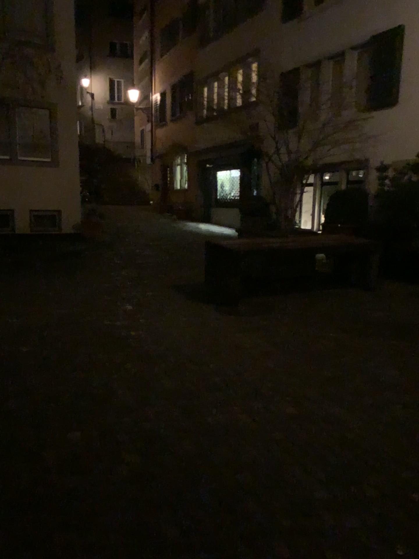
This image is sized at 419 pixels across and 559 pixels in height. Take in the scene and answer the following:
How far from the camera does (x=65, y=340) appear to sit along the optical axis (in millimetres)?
4297

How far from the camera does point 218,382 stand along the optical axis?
357cm

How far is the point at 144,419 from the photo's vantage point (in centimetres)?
295

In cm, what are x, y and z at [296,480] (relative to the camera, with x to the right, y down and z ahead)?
(46, 107, 239)

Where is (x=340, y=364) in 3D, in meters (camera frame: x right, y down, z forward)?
(1.16, 0.81, 4.07)

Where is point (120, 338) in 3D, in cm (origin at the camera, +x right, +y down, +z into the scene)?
(-85, 63, 444)

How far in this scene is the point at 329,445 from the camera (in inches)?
108

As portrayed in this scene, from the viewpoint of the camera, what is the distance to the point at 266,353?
14.0ft

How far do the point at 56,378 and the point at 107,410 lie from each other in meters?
0.68

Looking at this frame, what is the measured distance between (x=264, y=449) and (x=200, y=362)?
1.38m

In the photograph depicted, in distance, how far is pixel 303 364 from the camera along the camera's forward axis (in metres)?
4.04

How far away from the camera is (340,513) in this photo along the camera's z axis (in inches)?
85.2

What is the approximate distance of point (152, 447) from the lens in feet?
8.63

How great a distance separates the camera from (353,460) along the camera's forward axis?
2.61m
